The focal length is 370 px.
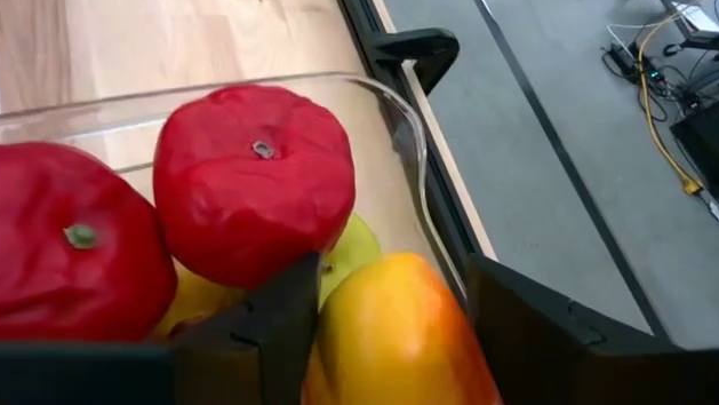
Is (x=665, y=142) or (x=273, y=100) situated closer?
(x=273, y=100)

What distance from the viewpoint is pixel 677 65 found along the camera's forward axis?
236.0cm

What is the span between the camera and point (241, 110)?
0.354ft

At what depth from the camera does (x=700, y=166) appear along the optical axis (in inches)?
79.75

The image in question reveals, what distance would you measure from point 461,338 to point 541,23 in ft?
8.074

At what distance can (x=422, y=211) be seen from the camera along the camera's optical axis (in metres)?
0.260

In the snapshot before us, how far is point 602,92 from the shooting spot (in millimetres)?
2027

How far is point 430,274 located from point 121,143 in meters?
0.196

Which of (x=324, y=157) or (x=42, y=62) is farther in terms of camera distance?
(x=42, y=62)

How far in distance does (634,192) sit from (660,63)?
1139 mm

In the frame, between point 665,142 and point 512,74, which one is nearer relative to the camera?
point 512,74

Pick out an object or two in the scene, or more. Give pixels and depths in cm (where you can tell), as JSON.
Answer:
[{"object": "clear bin", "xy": [409, 134]}, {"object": "orange-yellow fruit", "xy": [392, 333], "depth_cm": 8.6}]

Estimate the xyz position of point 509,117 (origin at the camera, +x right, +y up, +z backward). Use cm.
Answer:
(67.5, 38.3, -168.1)

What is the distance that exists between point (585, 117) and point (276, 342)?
2.207 meters

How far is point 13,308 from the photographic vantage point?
0.074m

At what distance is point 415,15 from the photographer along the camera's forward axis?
1735 millimetres

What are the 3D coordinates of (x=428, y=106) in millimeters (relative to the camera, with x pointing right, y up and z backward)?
(53, 73, -288)

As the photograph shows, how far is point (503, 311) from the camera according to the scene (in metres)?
0.082
